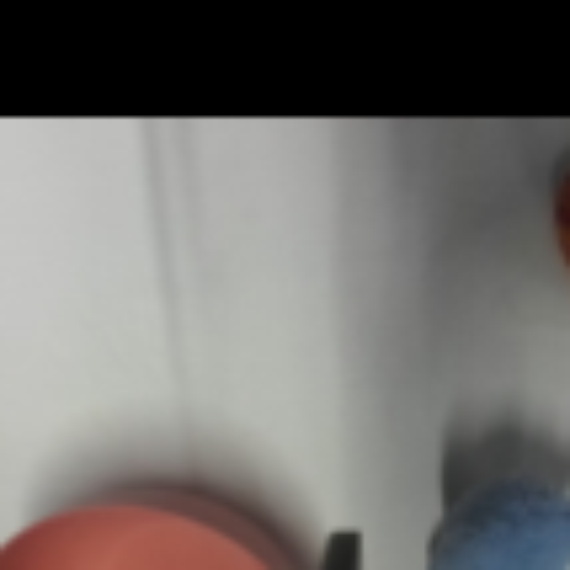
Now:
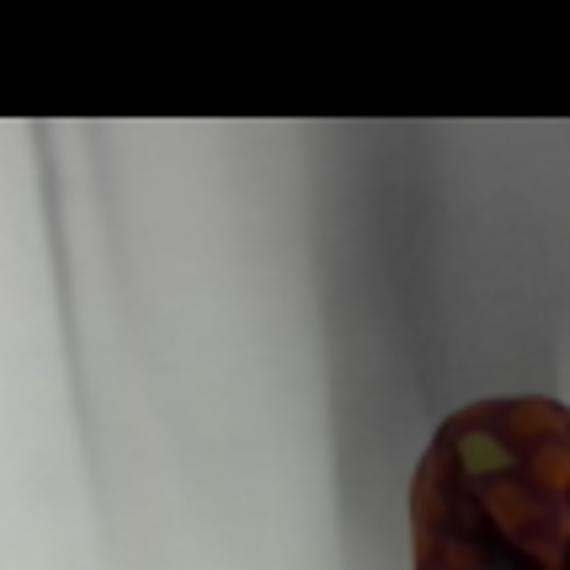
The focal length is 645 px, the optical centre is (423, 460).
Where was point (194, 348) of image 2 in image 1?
[346, 171]
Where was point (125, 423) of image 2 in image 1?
[287, 232]
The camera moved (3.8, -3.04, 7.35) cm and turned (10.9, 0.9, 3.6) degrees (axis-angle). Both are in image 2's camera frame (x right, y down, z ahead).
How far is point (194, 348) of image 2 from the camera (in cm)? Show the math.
In image 1: (346, 171)
Lens distortion: small
With the camera's turn undone = (346, 171) rotated by (-10.9, -0.9, -3.6) degrees = (328, 313)
Disparity in x = 328 - 194 = 134 px
Pixels from centre = 328 - 423 = -95 px
Depth = (focal length · move right - pixels from centre · move ahead) / disparity = (645 · 3.8 - (-95) · 7.35) / 134 = (2451 - (-698.25)) / 134 = 3149.25 / 134 = 23.5 cm
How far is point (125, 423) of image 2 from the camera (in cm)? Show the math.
In image 1: (287, 232)
Lens distortion: small
With the camera's turn undone = (287, 232) rotated by (-10.9, -0.9, -3.6) degrees = (273, 371)
Disparity in x = 273 - 125 = 148 px
Pixels from centre = 273 - 423 = -150 px
Depth = (focal length · move right - pixels from centre · move ahead) / disparity = (645 · 3.8 - (-150) · 7.35) / 148 = (2451 - (-1102.5)) / 148 = 3553.5 / 148 = 24.0 cm
